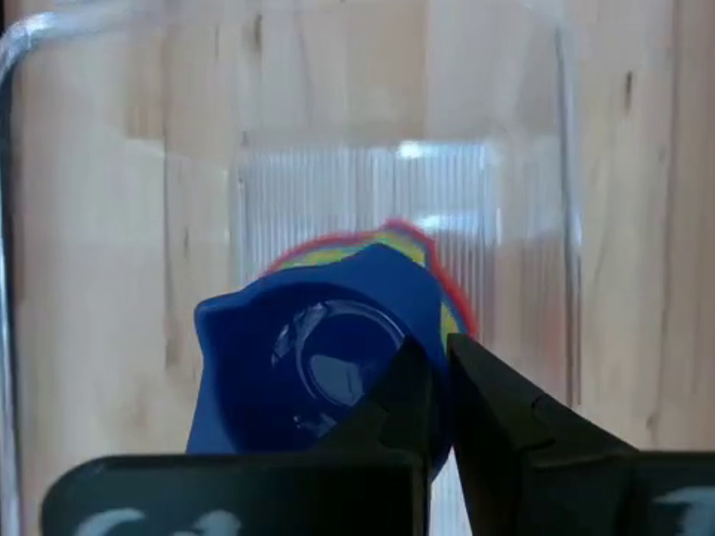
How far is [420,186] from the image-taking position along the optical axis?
20.9cm

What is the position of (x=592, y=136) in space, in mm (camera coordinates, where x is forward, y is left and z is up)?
(187, -94, 53)

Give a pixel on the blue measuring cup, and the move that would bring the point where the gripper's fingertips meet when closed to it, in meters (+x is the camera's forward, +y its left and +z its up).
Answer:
(315, 350), offset (0.018, 0.029, -0.001)

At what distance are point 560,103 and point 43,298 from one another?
0.916 feet

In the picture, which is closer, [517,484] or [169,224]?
[517,484]

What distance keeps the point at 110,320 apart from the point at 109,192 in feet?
0.22

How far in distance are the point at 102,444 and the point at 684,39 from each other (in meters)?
0.33

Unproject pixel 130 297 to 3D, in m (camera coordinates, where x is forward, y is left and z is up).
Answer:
(0.256, 0.116, -0.015)

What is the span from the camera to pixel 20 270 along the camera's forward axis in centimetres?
27.8

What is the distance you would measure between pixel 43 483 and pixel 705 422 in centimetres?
33.3

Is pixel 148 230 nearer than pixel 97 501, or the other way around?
pixel 97 501

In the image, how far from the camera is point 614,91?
18.4 centimetres

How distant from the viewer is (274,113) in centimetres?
22.8

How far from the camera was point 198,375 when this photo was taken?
24.6 cm

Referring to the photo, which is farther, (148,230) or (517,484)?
(148,230)

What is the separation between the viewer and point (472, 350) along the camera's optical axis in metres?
0.10

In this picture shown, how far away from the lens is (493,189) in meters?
0.20

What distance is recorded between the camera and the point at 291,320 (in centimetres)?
12.7
